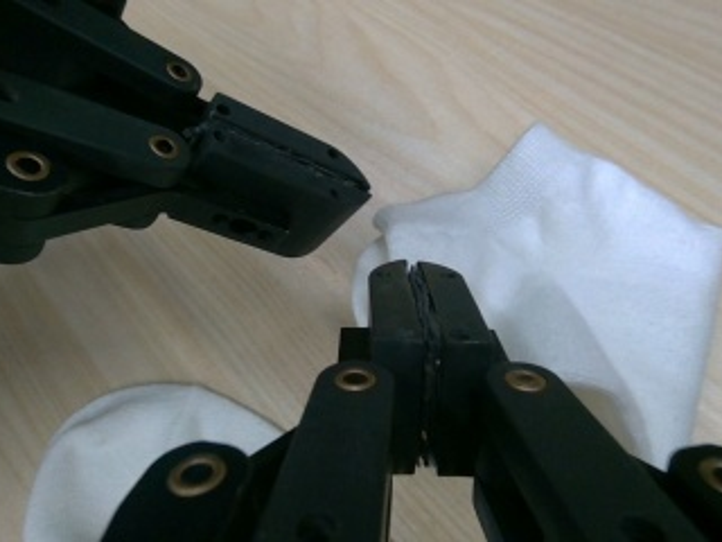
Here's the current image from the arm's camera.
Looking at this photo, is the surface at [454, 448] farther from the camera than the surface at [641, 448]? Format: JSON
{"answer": false}
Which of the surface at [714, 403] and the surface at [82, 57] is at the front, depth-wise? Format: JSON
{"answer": "surface at [82, 57]"}
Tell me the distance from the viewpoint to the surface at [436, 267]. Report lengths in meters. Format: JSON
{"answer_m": 0.093}
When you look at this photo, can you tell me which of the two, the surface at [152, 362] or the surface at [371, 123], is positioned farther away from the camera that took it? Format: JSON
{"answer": "surface at [371, 123]"}
